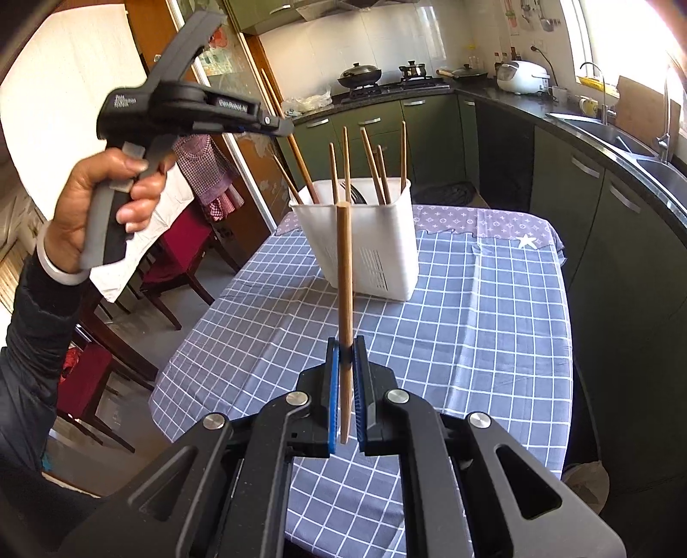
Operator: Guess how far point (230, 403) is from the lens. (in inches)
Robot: Roughly 12.5 in.
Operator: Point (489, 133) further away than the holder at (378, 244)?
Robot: Yes.
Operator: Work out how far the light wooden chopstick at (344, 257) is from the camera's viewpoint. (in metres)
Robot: Roughly 0.102 m.
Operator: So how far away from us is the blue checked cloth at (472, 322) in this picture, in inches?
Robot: Roughly 11.9 in.
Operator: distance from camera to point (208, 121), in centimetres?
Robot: Roughly 15.1 cm.
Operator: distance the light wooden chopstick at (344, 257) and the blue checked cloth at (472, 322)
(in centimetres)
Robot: Roughly 26.6 cm.
